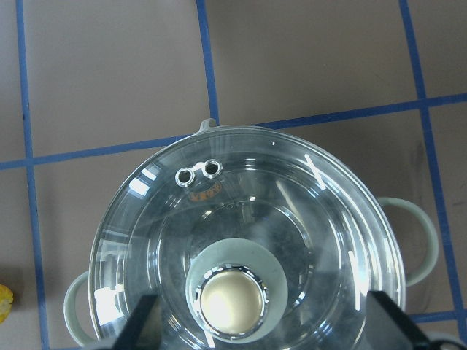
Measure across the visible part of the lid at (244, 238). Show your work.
Actual size: about 23.4 cm
Opposite edges: (95, 238), (393, 238)
Size in pixels = 393 - 95 = 298 px
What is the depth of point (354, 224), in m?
0.265
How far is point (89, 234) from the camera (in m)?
0.414
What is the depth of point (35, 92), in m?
0.434
